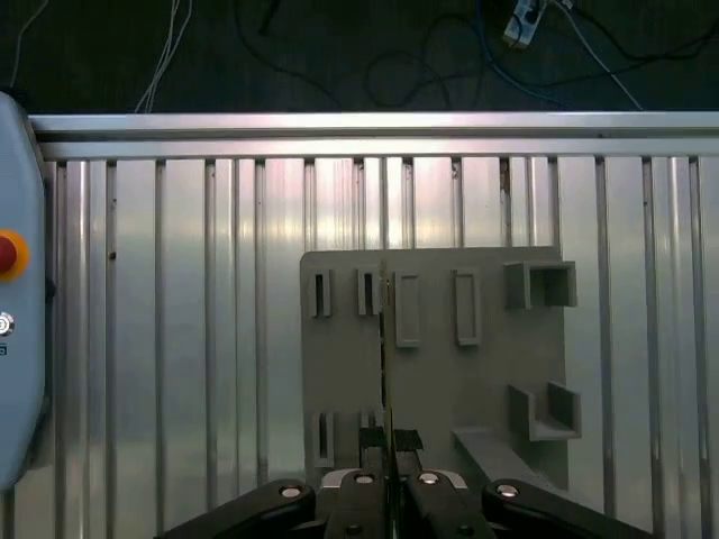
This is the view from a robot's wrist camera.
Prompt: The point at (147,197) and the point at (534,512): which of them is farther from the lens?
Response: The point at (147,197) is the more distant one.

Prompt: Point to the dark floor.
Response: (338,57)

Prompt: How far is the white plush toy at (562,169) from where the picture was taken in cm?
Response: This image doesn't seem to have a white plush toy in it.

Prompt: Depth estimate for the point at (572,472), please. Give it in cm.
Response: Estimated at 35.3 cm.

